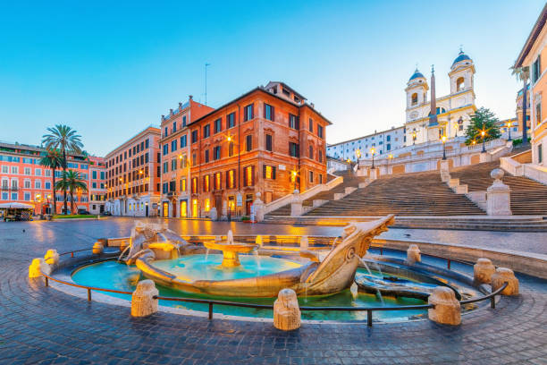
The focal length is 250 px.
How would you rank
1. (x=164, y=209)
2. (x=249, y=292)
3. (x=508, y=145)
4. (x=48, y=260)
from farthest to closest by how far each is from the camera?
(x=164, y=209) → (x=508, y=145) → (x=48, y=260) → (x=249, y=292)

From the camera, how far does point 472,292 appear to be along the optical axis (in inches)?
198

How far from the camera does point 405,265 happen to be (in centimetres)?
708

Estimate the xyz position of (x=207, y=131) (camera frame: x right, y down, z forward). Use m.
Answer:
(-9.35, -7.32, 35.56)

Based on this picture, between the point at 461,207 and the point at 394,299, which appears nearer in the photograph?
the point at 394,299

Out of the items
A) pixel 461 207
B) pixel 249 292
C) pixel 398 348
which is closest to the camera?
pixel 398 348

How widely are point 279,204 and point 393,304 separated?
21.2 m

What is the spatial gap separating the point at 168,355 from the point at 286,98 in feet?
106

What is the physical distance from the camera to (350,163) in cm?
6569

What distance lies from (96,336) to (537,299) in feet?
22.5

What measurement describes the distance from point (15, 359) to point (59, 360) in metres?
0.49

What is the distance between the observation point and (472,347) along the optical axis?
2887 millimetres

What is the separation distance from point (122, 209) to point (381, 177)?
176 ft

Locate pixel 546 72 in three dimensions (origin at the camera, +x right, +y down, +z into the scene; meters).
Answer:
(22.63, -9.15, 20.70)

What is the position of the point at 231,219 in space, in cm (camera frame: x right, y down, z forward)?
(-485, 423, 2852)

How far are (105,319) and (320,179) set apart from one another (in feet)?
112

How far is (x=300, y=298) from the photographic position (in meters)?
5.15

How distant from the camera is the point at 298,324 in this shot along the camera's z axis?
3.39m

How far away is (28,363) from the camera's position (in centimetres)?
263

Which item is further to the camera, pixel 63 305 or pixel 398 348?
pixel 63 305

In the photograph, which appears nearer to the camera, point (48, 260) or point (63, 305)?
point (63, 305)

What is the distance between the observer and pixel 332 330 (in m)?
3.34

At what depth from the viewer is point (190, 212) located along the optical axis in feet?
121
